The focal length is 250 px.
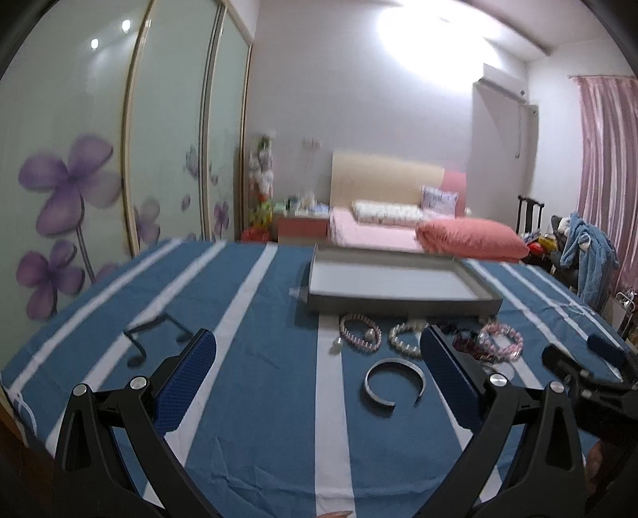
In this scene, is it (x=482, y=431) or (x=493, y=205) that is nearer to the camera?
(x=482, y=431)

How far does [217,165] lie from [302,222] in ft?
2.887

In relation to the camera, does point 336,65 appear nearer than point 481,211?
Yes

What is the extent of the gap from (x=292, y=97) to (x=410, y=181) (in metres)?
1.442

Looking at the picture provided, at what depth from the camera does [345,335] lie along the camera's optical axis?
0.294 metres

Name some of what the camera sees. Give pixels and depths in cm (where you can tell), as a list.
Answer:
- pink crystal bracelet (501, 339)
- bed (419, 231): 171.2 cm
- white pearl bracelet (407, 335)
- pink bead bracelet (360, 332)
- open silver cuff (393, 381): 22.8 cm
- shallow grey tray (399, 307): 32.8 cm

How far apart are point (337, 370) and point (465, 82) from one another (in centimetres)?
316.6

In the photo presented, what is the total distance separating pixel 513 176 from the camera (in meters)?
2.271

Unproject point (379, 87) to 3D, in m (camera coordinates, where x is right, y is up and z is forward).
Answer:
(0.610, 1.724, 1.984)

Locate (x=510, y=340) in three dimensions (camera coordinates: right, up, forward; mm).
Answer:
(293, -125, 275)

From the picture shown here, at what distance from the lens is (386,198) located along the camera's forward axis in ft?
7.616

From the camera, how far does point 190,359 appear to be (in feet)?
0.267

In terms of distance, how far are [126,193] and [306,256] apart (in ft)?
2.541

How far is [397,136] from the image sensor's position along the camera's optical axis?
2.178 m

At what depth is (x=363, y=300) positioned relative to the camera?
1.066 ft

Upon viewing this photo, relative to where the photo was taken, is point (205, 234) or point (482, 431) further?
point (205, 234)

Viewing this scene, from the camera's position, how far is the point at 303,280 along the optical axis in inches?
16.91

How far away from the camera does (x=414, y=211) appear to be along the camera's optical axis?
2.156 meters
